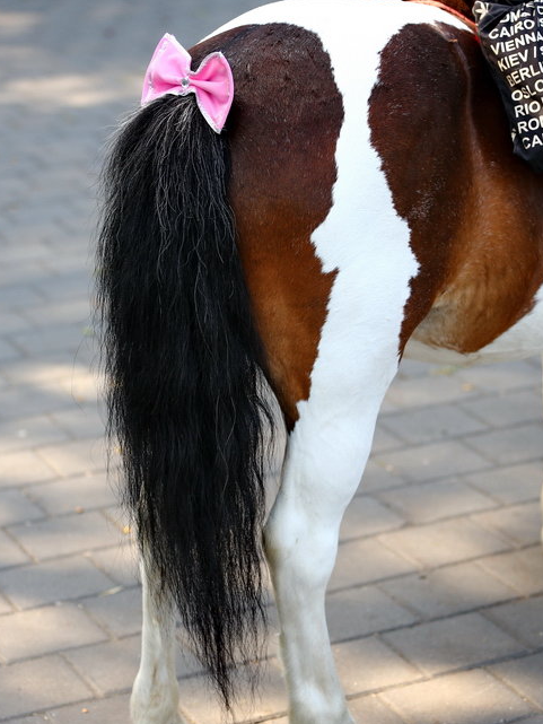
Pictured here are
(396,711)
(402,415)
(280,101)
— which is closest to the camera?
(280,101)

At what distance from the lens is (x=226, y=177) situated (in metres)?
4.43

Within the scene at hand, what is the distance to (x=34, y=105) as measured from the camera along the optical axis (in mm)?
16095

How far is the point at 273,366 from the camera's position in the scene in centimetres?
465

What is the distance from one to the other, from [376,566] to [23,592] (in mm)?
1014

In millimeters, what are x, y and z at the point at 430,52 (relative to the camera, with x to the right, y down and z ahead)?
(307, -596, 4644)

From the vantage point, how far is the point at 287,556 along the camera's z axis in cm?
477

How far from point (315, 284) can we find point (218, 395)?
285 mm

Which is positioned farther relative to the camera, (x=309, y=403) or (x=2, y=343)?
(x=2, y=343)

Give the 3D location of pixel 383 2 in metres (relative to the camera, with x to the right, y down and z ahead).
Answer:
(0.22, -0.72, 4.82)

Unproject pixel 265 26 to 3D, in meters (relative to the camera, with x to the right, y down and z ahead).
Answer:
(-0.01, -0.64, 4.60)

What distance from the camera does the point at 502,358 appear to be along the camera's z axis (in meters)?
5.35

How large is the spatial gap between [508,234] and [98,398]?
3.80 meters

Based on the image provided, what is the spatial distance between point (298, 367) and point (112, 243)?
1.40 feet

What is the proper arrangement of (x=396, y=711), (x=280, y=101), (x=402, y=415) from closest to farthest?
1. (x=280, y=101)
2. (x=396, y=711)
3. (x=402, y=415)

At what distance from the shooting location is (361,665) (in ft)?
19.6

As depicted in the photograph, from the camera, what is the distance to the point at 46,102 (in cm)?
1622

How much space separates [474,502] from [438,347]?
233 cm

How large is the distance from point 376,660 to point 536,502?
1.66 meters

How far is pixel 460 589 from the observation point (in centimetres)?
663

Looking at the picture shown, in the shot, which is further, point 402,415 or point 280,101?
point 402,415

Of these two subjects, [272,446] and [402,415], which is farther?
[402,415]

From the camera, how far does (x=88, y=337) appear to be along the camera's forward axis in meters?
9.72
